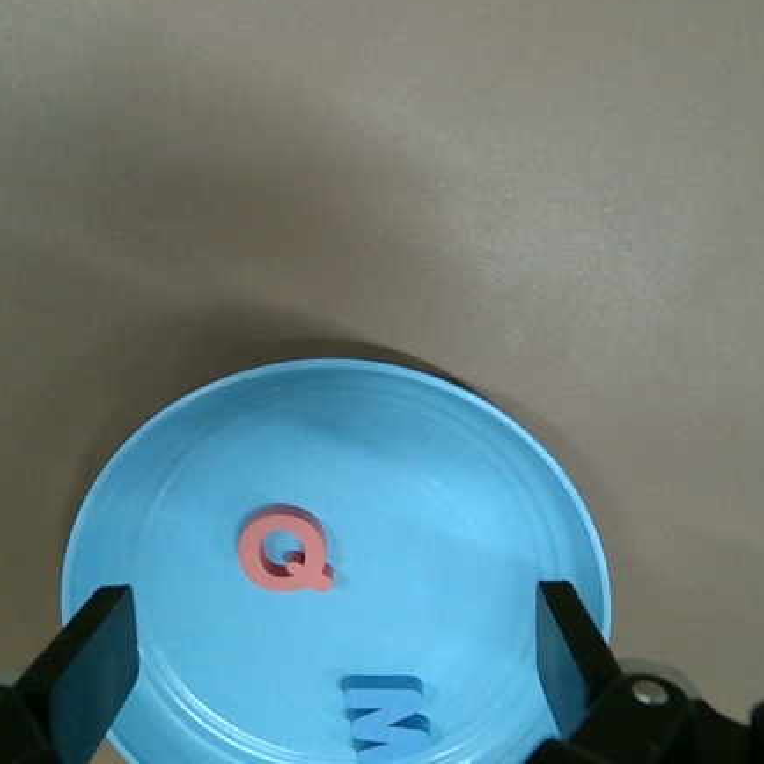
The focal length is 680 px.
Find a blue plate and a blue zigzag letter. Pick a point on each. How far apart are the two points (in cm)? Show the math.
Blue plate: at (446, 513), depth ≈ 25.5 cm
Blue zigzag letter: at (384, 703), depth ≈ 26.5 cm
Offset across the image ≈ 8.1 cm
Depth offset = 26.5 - 25.5 = 1.0 cm
Distance = √(offset across the image² + depth offset²) = √(8.1² + 1.0²) = 8.2 cm
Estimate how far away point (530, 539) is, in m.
0.254
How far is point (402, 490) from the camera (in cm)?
25.3
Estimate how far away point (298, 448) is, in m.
0.249
